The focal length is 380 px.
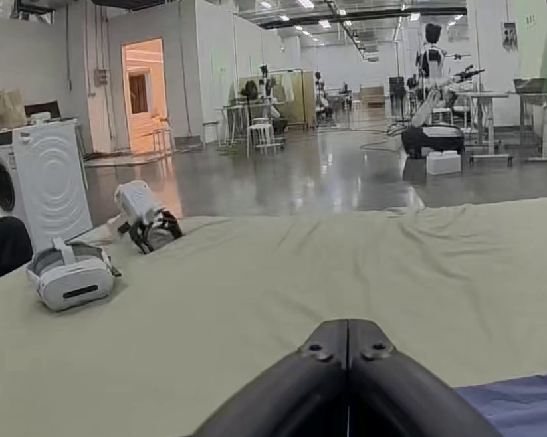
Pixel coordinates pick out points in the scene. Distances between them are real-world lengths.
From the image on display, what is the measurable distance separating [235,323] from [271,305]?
7.5cm

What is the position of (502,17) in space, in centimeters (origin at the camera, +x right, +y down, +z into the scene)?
(343.4, -302.7, 440.7)

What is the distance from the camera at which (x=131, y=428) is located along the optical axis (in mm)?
408

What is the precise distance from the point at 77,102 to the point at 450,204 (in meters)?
7.136

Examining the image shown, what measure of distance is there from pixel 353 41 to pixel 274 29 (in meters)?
1.653

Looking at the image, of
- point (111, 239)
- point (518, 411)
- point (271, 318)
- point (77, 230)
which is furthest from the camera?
point (77, 230)

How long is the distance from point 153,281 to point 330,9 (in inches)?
279.82

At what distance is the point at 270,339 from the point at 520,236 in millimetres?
602

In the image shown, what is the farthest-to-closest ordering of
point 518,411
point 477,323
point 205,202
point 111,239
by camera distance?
point 205,202, point 111,239, point 477,323, point 518,411

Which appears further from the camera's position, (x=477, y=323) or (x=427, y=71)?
(x=427, y=71)

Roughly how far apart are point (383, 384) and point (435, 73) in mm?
4189

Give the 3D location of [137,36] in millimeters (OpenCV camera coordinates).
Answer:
(-2898, -3529, 6816)

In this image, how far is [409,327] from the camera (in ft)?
1.739

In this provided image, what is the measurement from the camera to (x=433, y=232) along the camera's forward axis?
0.850m

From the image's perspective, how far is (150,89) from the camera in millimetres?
7197

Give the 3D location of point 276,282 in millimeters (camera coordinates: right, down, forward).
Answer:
(4, 127, 742)

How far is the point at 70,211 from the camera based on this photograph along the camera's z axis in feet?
8.229

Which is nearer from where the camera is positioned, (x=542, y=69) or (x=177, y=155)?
(x=542, y=69)

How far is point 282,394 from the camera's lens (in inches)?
3.18

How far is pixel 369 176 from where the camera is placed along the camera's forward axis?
3675mm

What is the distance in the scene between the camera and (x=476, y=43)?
4.695 m

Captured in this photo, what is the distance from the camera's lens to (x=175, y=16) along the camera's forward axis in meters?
6.467

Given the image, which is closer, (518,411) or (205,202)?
(518,411)
